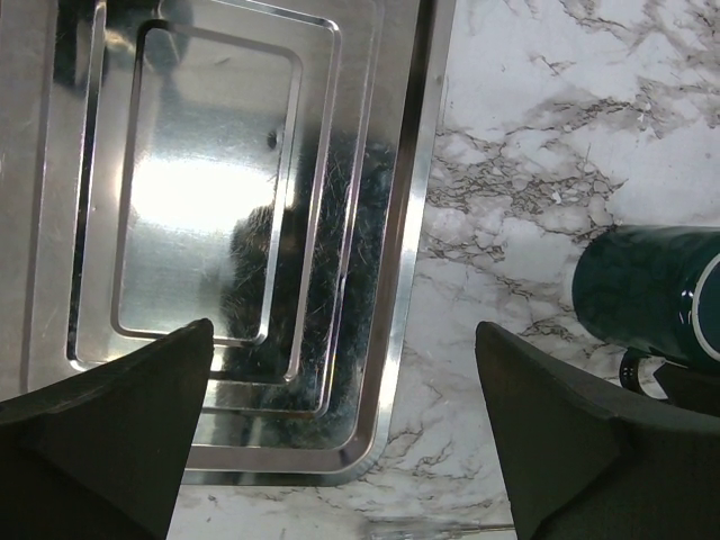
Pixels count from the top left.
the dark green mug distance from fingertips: 20.7cm.
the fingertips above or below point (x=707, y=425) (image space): Above.
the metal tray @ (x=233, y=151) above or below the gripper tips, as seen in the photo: Above.
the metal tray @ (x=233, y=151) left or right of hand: Left.
